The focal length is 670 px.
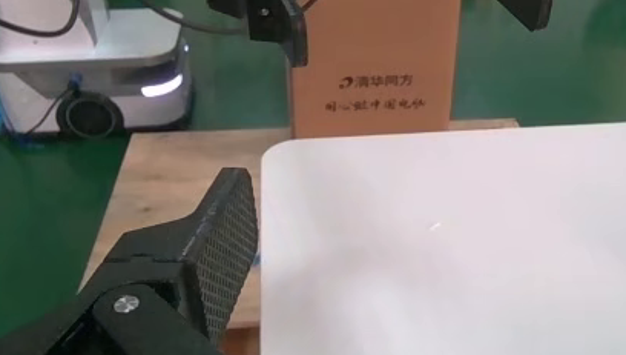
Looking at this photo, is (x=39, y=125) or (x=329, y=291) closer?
(x=329, y=291)

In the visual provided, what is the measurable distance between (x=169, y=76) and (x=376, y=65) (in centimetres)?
126.9

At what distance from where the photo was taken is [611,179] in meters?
0.770

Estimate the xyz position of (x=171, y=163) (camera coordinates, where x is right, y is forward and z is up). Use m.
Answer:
(-0.412, 2.101, 0.043)

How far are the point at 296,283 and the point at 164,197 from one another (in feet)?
4.354

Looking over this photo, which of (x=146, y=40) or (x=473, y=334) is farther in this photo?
(x=146, y=40)

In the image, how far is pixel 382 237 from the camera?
0.734 metres

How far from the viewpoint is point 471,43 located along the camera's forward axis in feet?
9.138

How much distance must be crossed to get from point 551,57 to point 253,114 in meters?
1.224

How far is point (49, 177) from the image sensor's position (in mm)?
2324

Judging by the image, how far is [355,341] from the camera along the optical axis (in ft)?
2.042

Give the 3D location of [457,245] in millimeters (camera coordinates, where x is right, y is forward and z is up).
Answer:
(157, 712, -73)

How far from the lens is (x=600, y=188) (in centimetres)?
75.9

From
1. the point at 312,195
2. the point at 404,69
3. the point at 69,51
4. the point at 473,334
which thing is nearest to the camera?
the point at 473,334

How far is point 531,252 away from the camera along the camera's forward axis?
0.690 m

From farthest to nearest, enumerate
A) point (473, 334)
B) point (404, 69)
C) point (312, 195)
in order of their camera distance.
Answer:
1. point (404, 69)
2. point (312, 195)
3. point (473, 334)

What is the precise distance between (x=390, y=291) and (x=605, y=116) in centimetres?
186.7

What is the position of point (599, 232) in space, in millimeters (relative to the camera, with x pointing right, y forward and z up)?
(314, 700, -62)

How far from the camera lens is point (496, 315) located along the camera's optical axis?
24.73 inches

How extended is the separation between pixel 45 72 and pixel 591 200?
226.3cm

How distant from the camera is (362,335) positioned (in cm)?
62.6

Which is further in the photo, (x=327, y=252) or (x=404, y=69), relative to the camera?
(x=404, y=69)

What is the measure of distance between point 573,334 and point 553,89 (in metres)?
1.996
